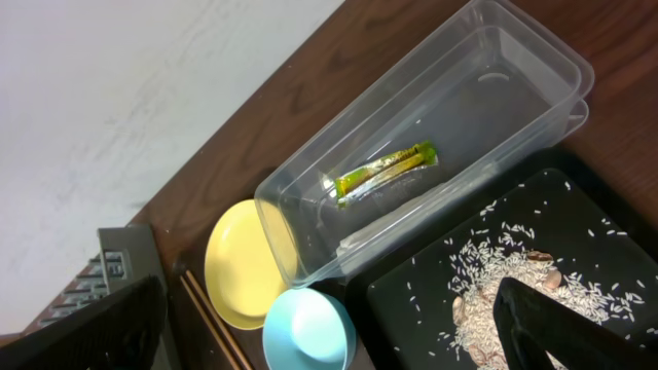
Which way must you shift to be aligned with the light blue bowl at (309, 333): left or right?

Left

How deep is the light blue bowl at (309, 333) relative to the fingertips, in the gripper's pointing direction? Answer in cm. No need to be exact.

24 centimetres

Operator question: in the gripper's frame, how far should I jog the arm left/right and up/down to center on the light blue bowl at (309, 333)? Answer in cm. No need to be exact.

Left 2 centimetres / down 28 centimetres

